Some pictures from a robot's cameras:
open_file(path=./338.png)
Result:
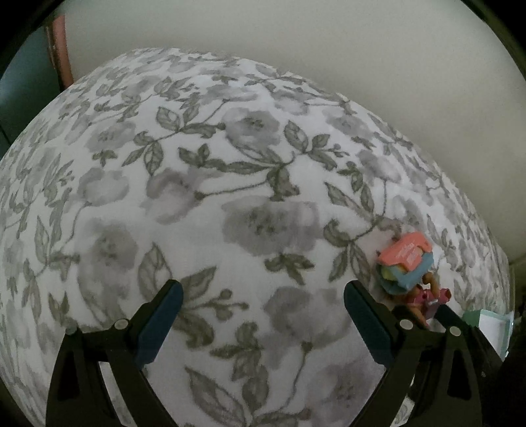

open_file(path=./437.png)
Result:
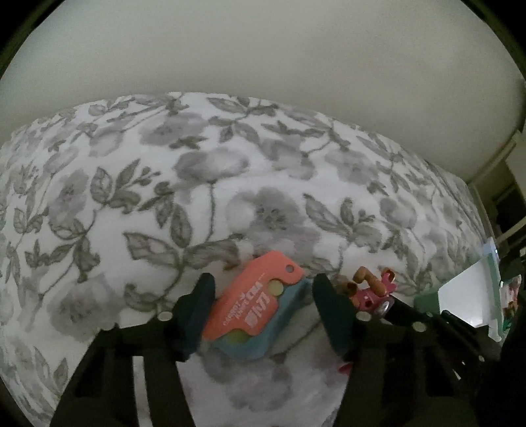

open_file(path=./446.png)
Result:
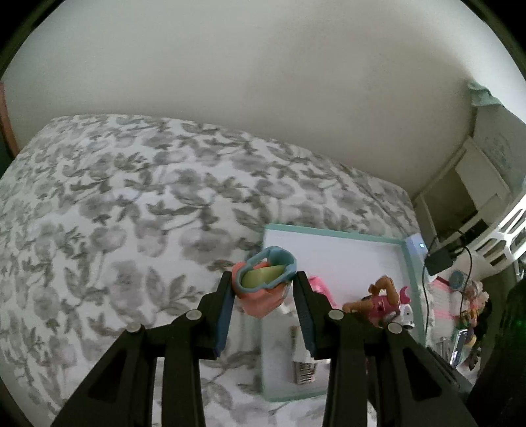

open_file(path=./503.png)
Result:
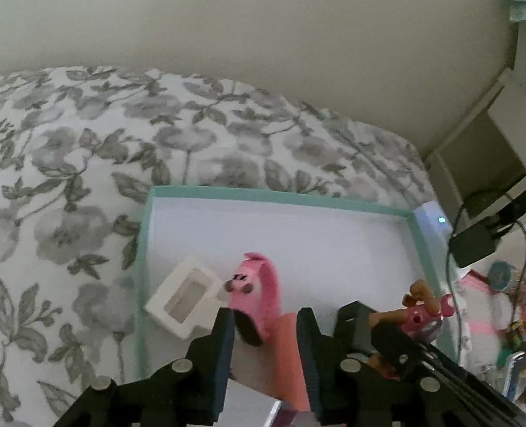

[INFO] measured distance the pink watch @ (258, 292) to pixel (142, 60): 16.8 inches
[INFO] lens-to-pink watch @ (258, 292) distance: 7.0 inches
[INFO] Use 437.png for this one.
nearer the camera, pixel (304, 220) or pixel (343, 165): Pixel (304, 220)
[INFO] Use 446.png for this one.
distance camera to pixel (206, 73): 14.1 inches
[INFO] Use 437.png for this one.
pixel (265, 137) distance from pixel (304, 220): 4.1 inches
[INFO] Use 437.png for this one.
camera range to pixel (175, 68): 8.5 inches
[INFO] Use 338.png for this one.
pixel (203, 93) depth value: 8.6 inches
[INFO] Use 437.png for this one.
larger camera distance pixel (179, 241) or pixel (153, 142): Pixel (153, 142)
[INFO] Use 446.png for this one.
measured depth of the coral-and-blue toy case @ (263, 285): 4.1 inches
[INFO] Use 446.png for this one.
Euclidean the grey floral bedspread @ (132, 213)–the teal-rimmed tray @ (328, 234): 12.4 inches
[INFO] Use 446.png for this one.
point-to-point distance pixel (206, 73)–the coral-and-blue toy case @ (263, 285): 18.9 inches
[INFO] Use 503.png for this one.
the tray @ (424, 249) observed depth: 11.0 inches
